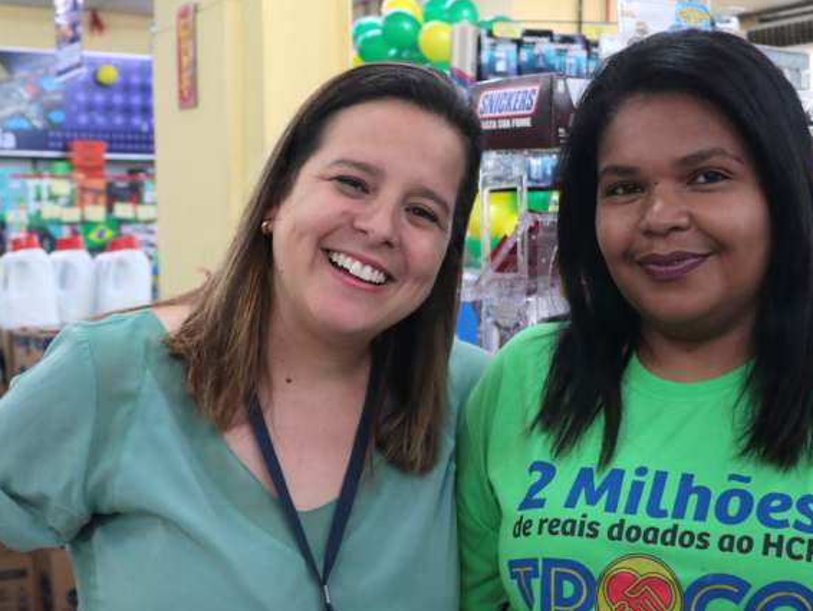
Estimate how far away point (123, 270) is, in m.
5.24
